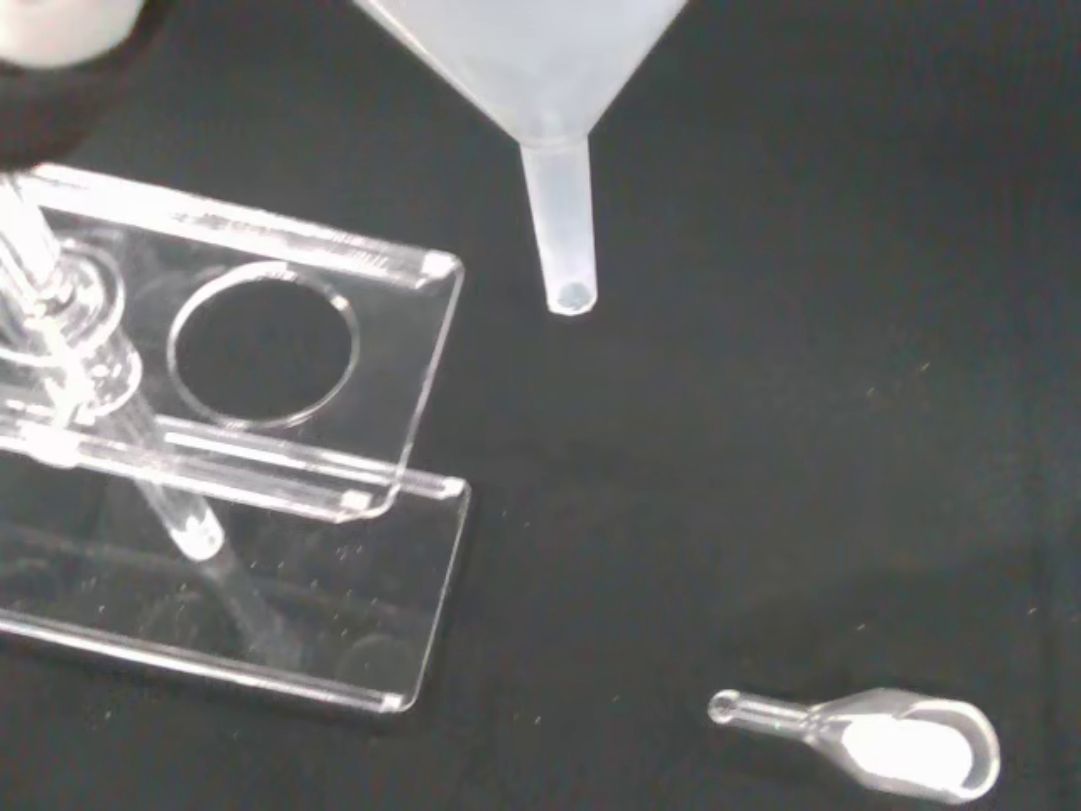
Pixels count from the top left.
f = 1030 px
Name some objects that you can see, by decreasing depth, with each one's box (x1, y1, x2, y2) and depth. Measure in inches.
1. clear acrylic rack: [0, 166, 470, 713], 17.6 in
2. small glass scoop: [708, 689, 1000, 804], 15.2 in

